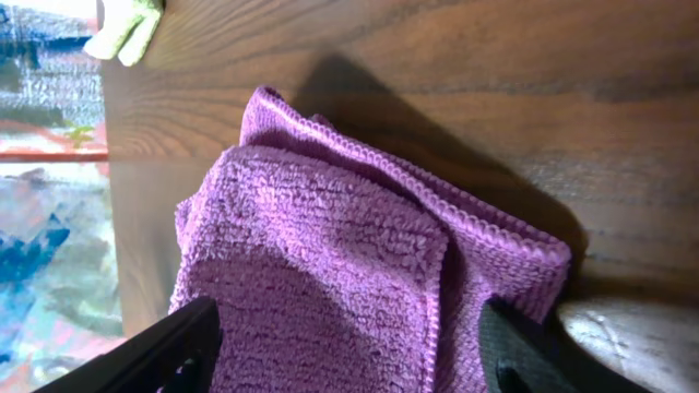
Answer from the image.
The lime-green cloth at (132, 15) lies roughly 397 mm from the fingertips.
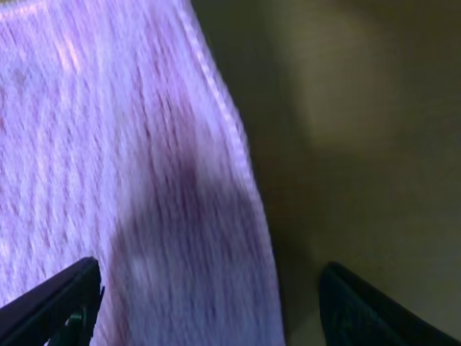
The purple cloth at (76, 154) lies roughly 67 mm from the fingertips.
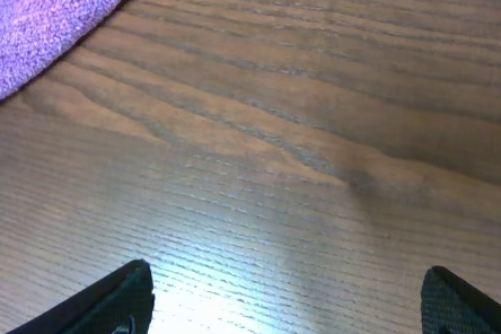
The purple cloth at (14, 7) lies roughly 239 mm from the fingertips.
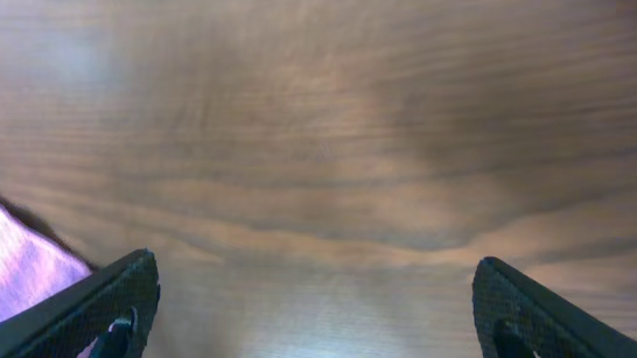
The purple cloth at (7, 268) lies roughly 297 mm from the fingertips.
